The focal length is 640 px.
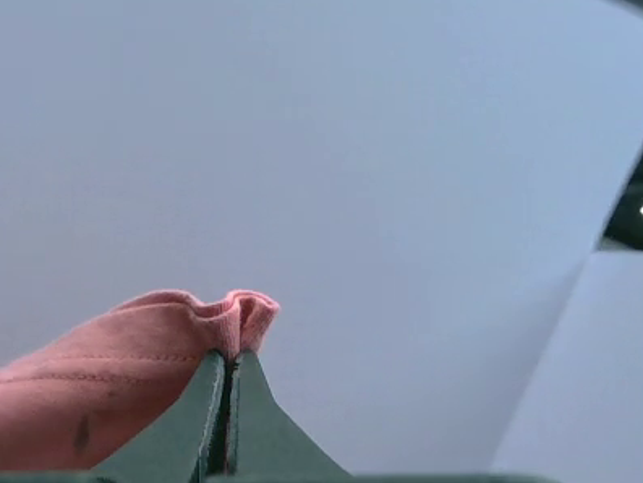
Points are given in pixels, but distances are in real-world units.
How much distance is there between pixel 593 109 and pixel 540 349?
285 mm

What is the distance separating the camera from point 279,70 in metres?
0.756

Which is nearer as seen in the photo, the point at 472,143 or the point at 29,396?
the point at 29,396

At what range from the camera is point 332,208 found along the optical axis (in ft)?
2.523

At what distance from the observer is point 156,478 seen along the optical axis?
0.074 m

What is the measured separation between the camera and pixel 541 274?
0.781 meters

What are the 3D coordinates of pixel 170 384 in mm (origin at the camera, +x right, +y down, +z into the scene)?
(-35, 34, 145)

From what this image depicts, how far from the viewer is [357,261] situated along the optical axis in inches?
30.49

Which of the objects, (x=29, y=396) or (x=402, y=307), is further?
(x=402, y=307)

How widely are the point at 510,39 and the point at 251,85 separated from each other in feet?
0.987

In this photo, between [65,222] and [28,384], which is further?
[65,222]

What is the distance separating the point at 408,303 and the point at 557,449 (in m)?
0.226

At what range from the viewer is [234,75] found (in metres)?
0.754

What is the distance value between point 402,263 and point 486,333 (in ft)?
0.434

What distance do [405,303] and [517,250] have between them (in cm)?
14.5

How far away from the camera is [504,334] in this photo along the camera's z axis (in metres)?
0.784

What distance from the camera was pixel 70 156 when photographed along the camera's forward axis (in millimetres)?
750

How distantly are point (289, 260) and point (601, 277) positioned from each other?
0.360 metres

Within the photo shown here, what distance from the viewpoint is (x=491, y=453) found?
0.789 m

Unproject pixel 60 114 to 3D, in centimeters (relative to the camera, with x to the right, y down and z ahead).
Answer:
(-31.4, -15.4, 74.7)

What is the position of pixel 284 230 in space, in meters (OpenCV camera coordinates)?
(-0.046, -0.012, 0.768)
